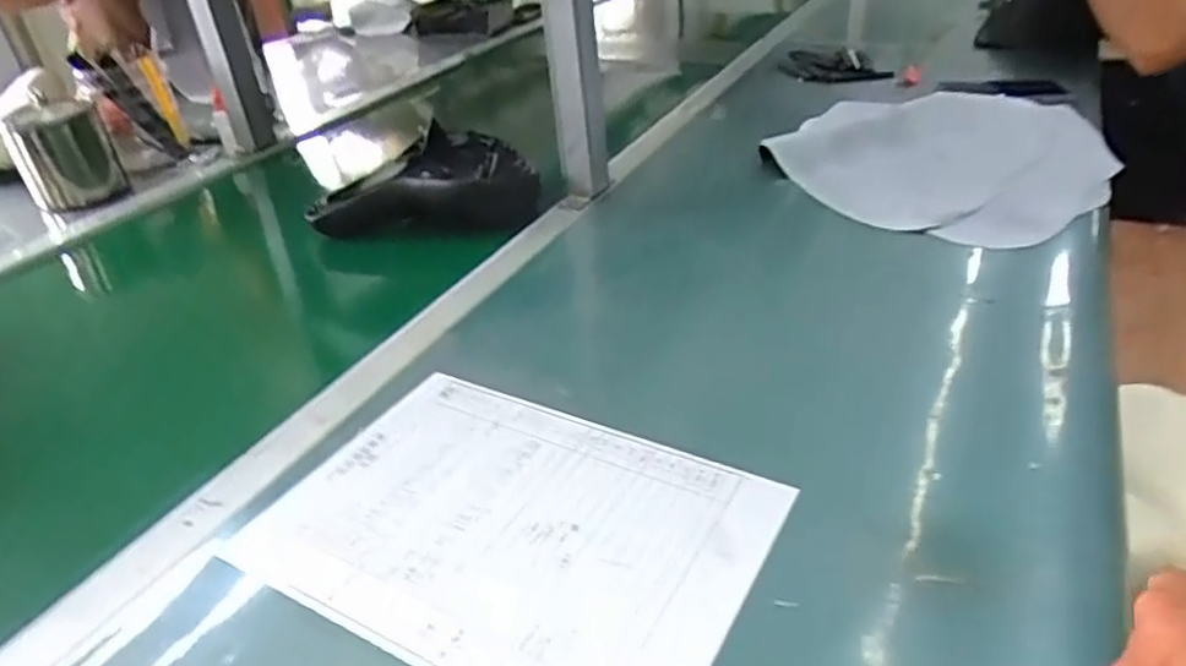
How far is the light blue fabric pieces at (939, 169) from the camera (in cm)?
87.5
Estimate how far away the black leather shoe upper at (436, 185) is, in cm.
88.9
